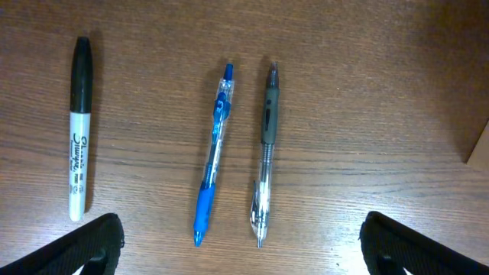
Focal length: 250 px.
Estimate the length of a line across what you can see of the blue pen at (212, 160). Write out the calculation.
Actual size ~ 14.5 cm
Edge pixels: (197, 246), (230, 63)
Size in the image = sqrt((230 - 197)**2 + (246 - 63)**2) = 186 px
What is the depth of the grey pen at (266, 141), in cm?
19.5
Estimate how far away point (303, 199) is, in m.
0.202
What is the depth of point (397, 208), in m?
0.206
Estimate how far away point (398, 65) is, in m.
0.182
